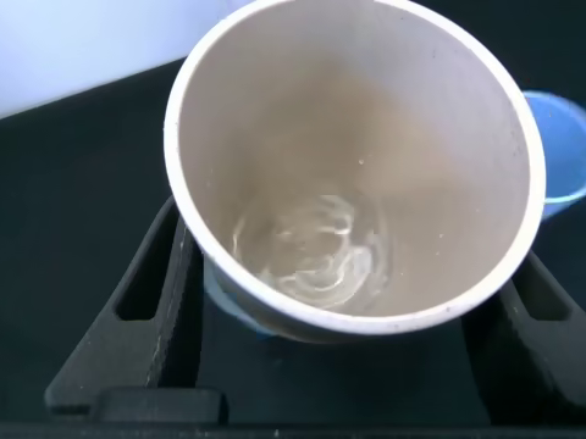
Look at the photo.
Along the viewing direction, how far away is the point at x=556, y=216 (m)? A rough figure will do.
0.32m.
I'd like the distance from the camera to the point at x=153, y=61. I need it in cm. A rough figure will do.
40cm.
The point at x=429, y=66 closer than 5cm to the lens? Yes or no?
No.
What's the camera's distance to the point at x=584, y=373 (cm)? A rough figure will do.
7cm.
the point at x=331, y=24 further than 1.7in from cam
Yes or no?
Yes.
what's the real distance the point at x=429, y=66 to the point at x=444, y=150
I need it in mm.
22mm.
